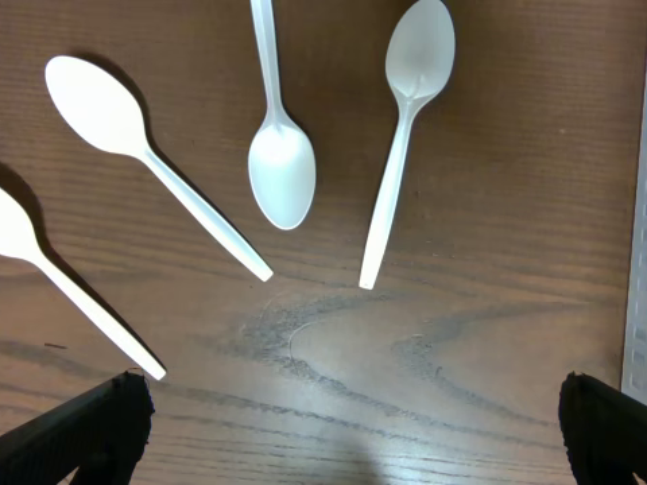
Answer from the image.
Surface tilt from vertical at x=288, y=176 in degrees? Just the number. 84
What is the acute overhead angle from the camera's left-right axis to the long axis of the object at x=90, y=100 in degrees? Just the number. 48
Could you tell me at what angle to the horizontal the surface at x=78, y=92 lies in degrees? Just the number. 8
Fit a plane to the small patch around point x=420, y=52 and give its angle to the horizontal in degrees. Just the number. 3
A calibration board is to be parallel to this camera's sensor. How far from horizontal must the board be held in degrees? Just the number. 6
